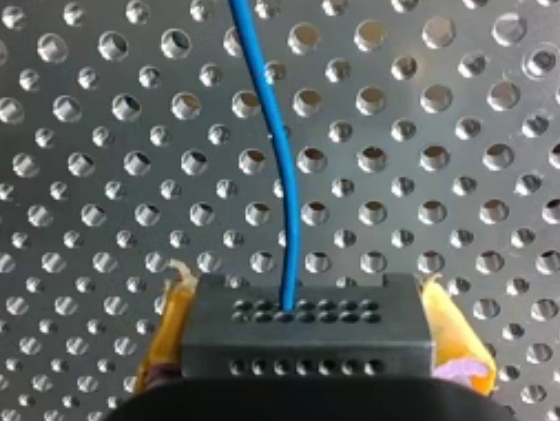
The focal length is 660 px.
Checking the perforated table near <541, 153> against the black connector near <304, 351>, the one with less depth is the black connector.
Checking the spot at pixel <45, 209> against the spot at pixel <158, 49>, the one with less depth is the spot at pixel <158, 49>.
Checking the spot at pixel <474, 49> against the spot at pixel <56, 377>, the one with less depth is the spot at pixel <474, 49>.
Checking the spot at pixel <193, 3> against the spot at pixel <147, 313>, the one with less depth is the spot at pixel <193, 3>.
